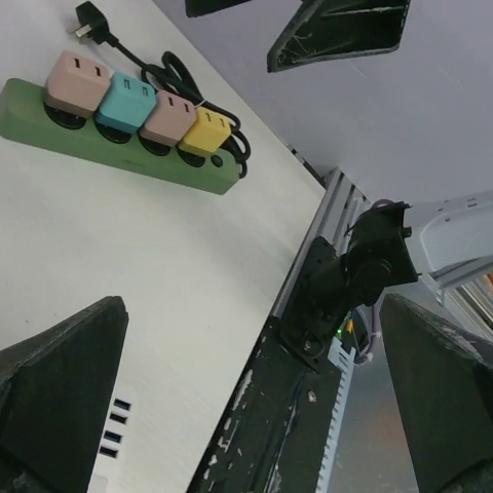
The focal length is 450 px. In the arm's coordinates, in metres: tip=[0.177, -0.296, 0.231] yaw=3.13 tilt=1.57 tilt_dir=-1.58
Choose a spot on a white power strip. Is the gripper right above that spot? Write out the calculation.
White power strip: pixel (116, 433)
Where the gripper would land: (43, 449)
Error right in the image: about 0.048 m
Error up in the image: about 0.020 m
Image right, in the arm's axes = (cos(yaw), sin(yaw)) = (cos(3.13), sin(3.13)) = (-1.000, 0.012)
Image up, in the arm's axes = (-sin(yaw), cos(yaw)) = (-0.012, -1.000)
Move = error right * image right + error up * image up = 0.048 * (-1.000, 0.012) + 0.020 * (-0.012, -1.000) = (-0.048, -0.019) m
Goal = tip + move = (0.177, -0.296) + (-0.048, -0.019) = (0.129, -0.315) m
Length of the move = sqrt((-0.048)^2 + (-0.019)^2) = 0.052 m
Lined up (within 0.02 m)? 0.052 >= 0.02, so no
